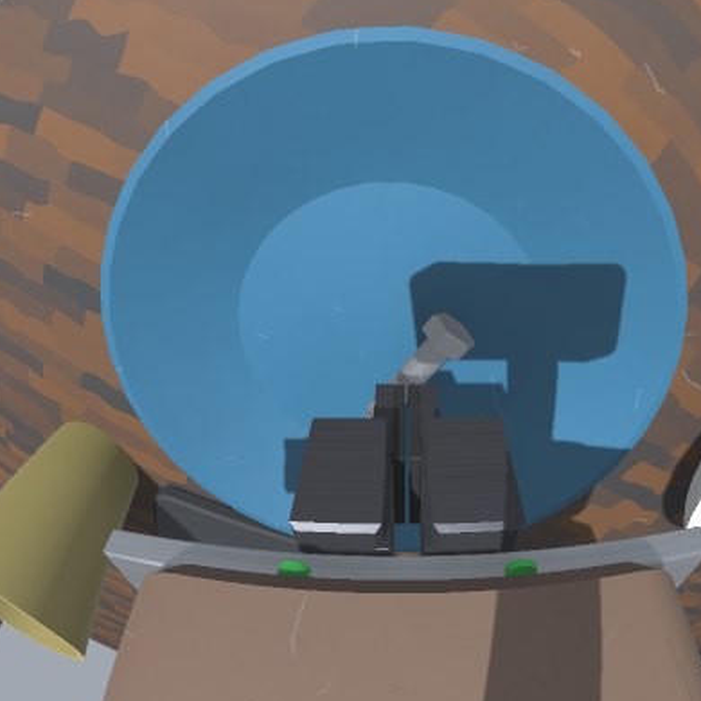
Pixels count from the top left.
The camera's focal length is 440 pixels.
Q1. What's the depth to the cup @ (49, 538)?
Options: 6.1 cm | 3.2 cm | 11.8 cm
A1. 11.8 cm

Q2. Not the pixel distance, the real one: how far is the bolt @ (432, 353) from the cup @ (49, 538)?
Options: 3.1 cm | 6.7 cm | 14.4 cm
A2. 14.4 cm

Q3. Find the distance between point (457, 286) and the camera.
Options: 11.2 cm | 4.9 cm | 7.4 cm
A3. 11.2 cm

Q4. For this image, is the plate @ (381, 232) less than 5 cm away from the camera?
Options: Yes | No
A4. No

